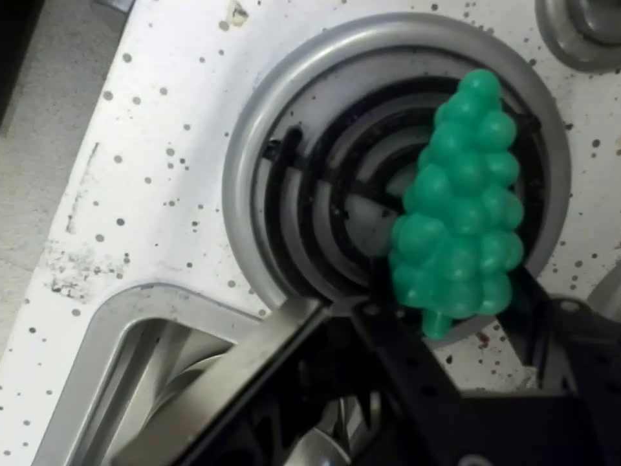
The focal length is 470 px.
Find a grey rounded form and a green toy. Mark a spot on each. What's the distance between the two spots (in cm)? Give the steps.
Grey rounded form: pixel (396, 30), depth ≈ 16.5 cm
Green toy: pixel (457, 251), depth ≈ 14.5 cm
Offset in the image plane ≈ 7.8 cm
Depth offset = 16.5 − 14.5 = 2.0 cm
Total distance = √(offset in the image plane² + depth offset²) = √(7.8² + 2.0²) = 8.1 cm
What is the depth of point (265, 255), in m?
0.188
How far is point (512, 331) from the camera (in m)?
0.154
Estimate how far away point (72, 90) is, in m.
0.687
